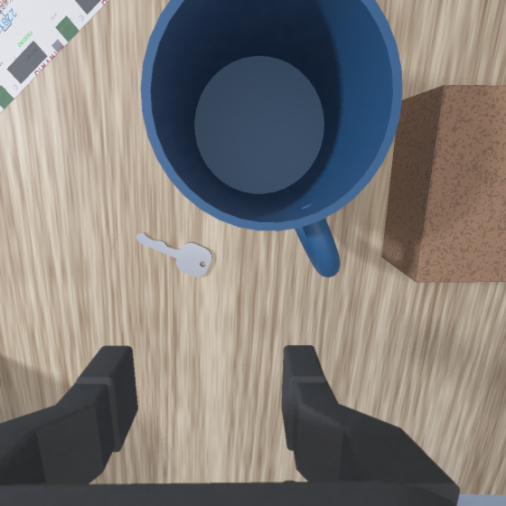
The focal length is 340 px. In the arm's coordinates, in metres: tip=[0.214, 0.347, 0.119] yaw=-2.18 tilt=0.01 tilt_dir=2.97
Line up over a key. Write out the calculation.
Key: at (182, 255)
Spot straight below the gripper: (228, 257)
Gap right in the image ≈ -0.029 m
Gap up in the image ≈ 0.003 m
Image right, in the arm's axes = (cos(yaw), sin(yaw)) = (cos(-2.18), sin(-2.18)) = (-0.572, -0.820)
Image up, in the arm's axes = (-sin(yaw), cos(yaw)) = (0.820, -0.572)
Move = gap right × image right + gap up × image up = -0.029 × (-0.572, -0.820) + 0.003 × (0.820, -0.572) = (0.019, 0.022) m
Goal = tip + move = (0.214, 0.347) + (0.019, 0.022) = (0.233, 0.369) m
Length of the move = √(0.019² + 0.022²) = 0.029 m
Lined up to begin with (within 0.02 m)? 0.029 ≥ 0.02, so no
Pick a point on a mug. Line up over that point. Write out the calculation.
Mug: at (273, 109)
Spot straight below the gripper: (228, 257)
Gap right in the image ≈ 0.027 m
Gap up in the image ≈ 0.089 m
Image right, in the arm's axes = (cos(yaw), sin(yaw)) = (cos(-2.18), sin(-2.18)) = (-0.572, -0.820)
Image up, in the arm's axes = (-sin(yaw), cos(yaw)) = (0.820, -0.572)
Move = gap right × image right + gap up × image up = 0.027 × (-0.572, -0.820) + 0.089 × (0.820, -0.572) = (0.058, -0.073) m
Goal = tip + move = (0.214, 0.347) + (0.058, -0.073) = (0.272, 0.274) m
Length of the move = √(0.058² + (-0.073)²) = 0.093 m
Lined up to begin with (within 0.02 m)? 0.093 ≥ 0.02, so no
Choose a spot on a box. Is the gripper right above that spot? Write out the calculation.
Box: at (449, 186)
Spot straight below the gripper: (228, 257)
Gap right in the image ≈ 0.110 m
Gap up in the image ≈ 0.051 m
Image right, in the arm's axes = (cos(yaw), sin(yaw)) = (cos(-2.18), sin(-2.18)) = (-0.572, -0.820)
Image up, in the arm's axes = (-sin(yaw), cos(yaw)) = (0.820, -0.572)
Move = gap right × image right + gap up × image up = 0.110 × (-0.572, -0.820) + 0.051 × (0.820, -0.572) = (-0.021, -0.119) m
Goal = tip + move = (0.214, 0.347) + (-0.021, -0.119) = (0.193, 0.228) m
Length of the move = √((-0.021)² + (-0.119)²) = 0.121 m
Lined up (within 0.02 m)? 0.121 ≥ 0.02, so no
